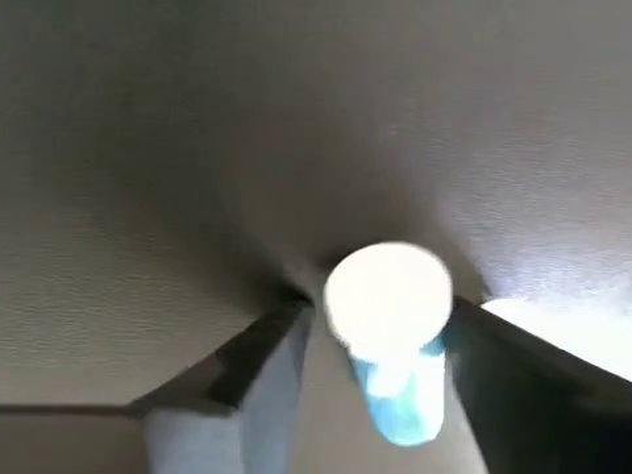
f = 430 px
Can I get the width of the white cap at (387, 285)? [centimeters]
Around 2.8 cm, I'd say.
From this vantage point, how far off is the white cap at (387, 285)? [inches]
Roughly 3.5 in.
